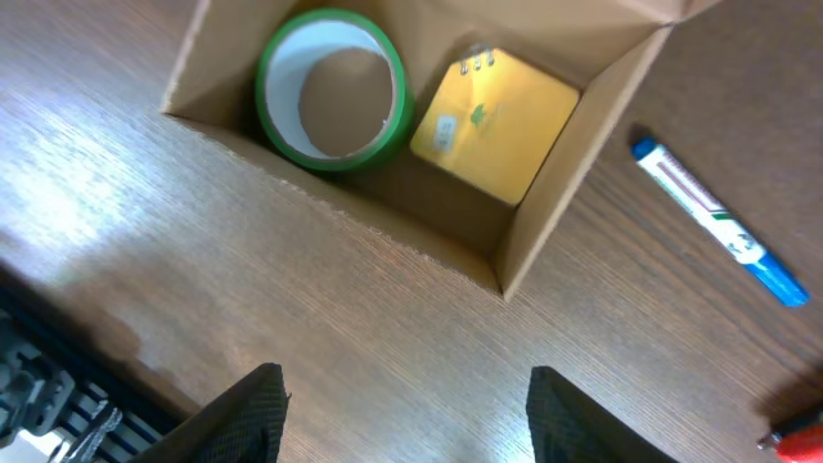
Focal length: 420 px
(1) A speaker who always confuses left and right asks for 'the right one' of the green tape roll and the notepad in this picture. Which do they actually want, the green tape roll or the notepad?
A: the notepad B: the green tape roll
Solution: B
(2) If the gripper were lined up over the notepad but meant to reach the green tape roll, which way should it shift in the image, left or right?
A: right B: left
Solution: B
